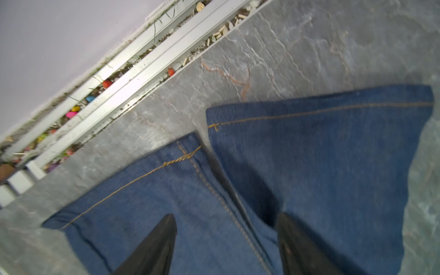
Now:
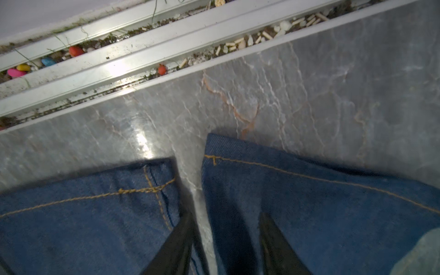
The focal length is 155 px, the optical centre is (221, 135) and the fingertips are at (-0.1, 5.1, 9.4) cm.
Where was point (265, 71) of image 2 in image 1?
[245, 41]
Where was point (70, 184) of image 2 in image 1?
[129, 170]
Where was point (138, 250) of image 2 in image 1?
[188, 211]
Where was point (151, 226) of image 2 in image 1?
[192, 185]
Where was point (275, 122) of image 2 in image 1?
[265, 77]
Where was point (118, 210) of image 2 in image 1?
[166, 178]
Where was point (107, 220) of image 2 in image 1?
[160, 188]
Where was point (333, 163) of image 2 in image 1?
[323, 95]
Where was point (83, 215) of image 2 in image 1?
[143, 191]
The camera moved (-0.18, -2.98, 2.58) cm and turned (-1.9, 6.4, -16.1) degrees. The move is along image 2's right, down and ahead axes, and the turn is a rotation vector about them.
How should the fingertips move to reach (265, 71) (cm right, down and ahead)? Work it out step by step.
In image 1: (245, 41)
Lens distortion: small, but non-square pixels can throw off triangulation
Depth by eye ≈ 9.2 cm
Right of the camera ≈ 2.5 cm
Down from the camera ≈ -3.5 cm
From the fingertips = (right, down, depth) - fingertips = (2.5, -3.5, 9.2) - (-0.1, 5.1, 9.4) = (2.6, -8.6, -0.2) cm
Is that point where the fingertips would close? no
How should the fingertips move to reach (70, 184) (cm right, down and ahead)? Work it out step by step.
In image 1: (129, 170)
Lens distortion: small
Corrected for the turn = (129, 170) rotated by (1.9, -6.4, 16.1) degrees = (98, 136)
Shift in y = 136 - 184 = -48 px
Pixels from centre = 136 - 135 = 1 px
Depth = (focal length × move down - pixels from centre × move ahead) / shift = (155 × (-2.98) - 1 × 2.58) / (-48) = (-461.9 - 2.58) / (-48) = -464.48 / (-48) = 9.7 cm
Right of the camera ≈ -9.5 cm
Down from the camera ≈ 2.9 cm
From the fingertips = (right, down, depth) - fingertips = (-9.5, 2.9, 9.7) - (-0.1, 5.1, 9.4) = (-9.4, -2.2, 0.3) cm
Is that point where the fingertips would close? no
